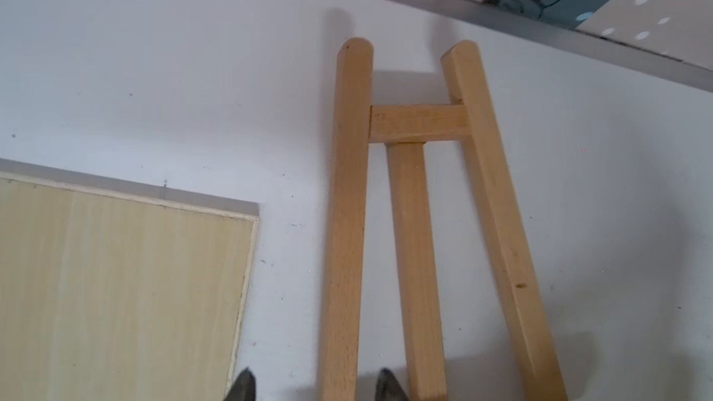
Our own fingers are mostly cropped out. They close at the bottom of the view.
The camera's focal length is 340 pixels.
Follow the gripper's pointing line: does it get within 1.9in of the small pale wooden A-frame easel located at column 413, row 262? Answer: no
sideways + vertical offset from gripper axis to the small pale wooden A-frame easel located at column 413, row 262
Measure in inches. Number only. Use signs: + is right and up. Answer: 2.4, -1.7
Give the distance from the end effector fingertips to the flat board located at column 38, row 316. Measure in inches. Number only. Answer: 6.5
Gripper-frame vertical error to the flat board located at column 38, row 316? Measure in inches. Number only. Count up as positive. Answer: -1.8
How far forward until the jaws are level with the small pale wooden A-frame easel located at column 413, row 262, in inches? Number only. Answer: 4.2
